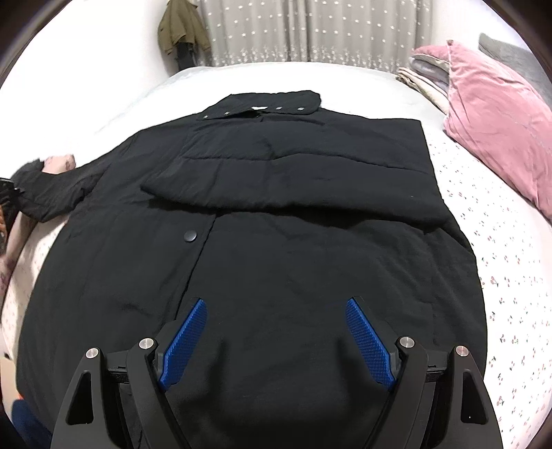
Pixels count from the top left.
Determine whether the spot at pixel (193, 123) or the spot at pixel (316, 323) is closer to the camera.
The spot at pixel (316, 323) is in front.

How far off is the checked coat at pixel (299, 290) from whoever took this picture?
I don't see any checked coat in this image.

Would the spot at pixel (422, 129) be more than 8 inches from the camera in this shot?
Yes.

